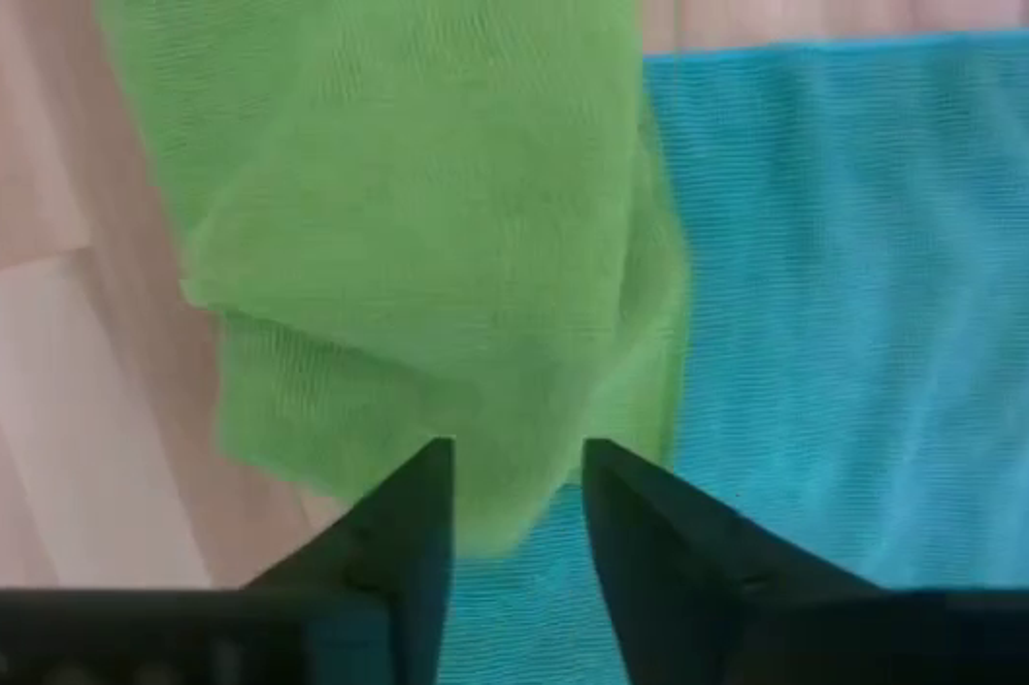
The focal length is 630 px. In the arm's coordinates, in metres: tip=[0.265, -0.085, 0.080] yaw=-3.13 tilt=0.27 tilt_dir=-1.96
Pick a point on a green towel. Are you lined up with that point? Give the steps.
Green towel: pixel (402, 144)
Spot straight below the gripper: (462, 379)
Gap right in the image ≈ -0.018 m
Gap up in the image ≈ 0.067 m
Image right, in the arm's axes = (cos(yaw), sin(yaw)) = (cos(-3.13), sin(-3.13)) = (-1.000, -0.012)
Image up, in the arm's axes = (-sin(yaw), cos(yaw)) = (0.012, -1.000)
Move = gap right × image right + gap up × image up = -0.018 × (-1.000, -0.012) + 0.067 × (0.012, -1.000) = (0.019, -0.067) m
New position = tip + move = (0.265, -0.085) + (0.019, -0.067) = (0.284, -0.152) m
Distance to move = √(0.019² + (-0.067)²) = 0.070 m
Lined up (within 0.02 m)? 0.070 ≥ 0.02, so no
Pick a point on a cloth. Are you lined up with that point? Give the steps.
Cloth: pixel (872, 158)
Spot straight below the gripper: (462, 379)
Gap right in the image ≈ 0.137 m
Gap up in the image ≈ 0.071 m
Image right, in the arm's axes = (cos(yaw), sin(yaw)) = (cos(-3.13), sin(-3.13)) = (-1.000, -0.012)
Image up, in the arm's axes = (-sin(yaw), cos(yaw)) = (0.012, -1.000)
Move = gap right × image right + gap up × image up = 0.137 × (-1.000, -0.012) + 0.071 × (0.012, -1.000) = (-0.136, -0.073) m
New position = tip + move = (0.265, -0.085) + (-0.136, -0.073) = (0.129, -0.158) m
Distance to move = √((-0.136)² + (-0.073)²) = 0.154 m
Lined up (within 0.02 m)? 0.154 ≥ 0.02, so no
